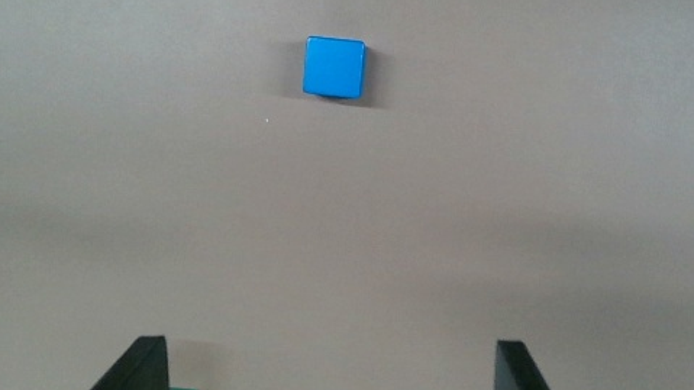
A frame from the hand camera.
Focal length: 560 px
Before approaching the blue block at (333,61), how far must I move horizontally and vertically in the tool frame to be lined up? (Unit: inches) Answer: Go 0.8 inches to the left and 3.9 inches up.
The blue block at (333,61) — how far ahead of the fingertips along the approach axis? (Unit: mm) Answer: That'd be 333 millimeters.
